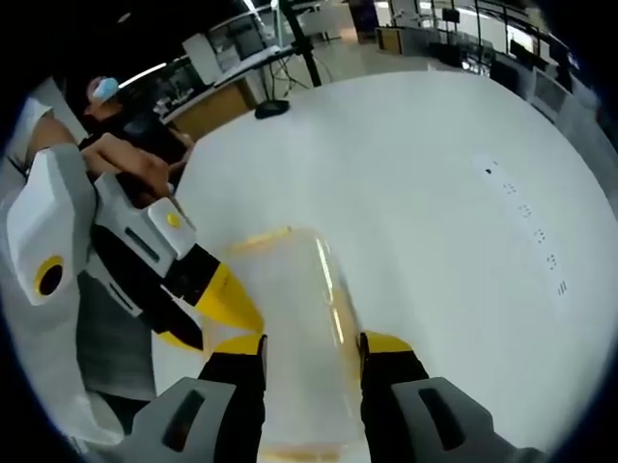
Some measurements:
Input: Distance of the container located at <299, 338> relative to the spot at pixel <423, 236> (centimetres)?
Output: 16.9 centimeters
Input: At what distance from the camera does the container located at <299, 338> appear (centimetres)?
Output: 18.6 centimeters
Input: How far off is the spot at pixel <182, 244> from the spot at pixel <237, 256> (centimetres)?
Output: 18.0 centimeters
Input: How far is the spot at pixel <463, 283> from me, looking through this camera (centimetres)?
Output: 16.4 centimeters
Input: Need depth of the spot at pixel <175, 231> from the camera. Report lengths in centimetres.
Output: 8.2 centimeters
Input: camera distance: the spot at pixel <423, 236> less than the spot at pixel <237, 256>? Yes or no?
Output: yes
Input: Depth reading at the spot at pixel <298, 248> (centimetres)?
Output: 23.7 centimeters
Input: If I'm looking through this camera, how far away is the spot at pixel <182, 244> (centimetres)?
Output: 8.3 centimeters
